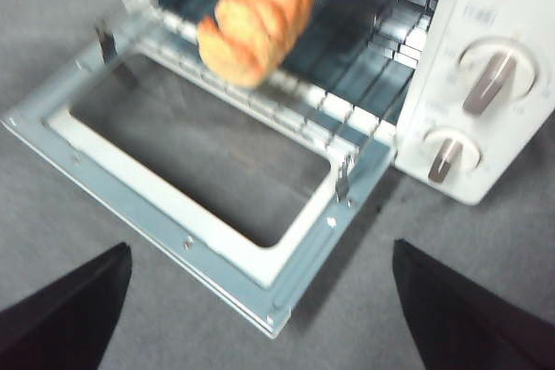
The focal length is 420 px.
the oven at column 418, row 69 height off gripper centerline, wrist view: Up 0.027m
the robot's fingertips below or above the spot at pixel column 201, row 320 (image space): Above
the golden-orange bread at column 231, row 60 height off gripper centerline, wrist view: Up 0.025m
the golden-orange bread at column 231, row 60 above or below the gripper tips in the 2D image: Above
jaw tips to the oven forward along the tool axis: 0.148m
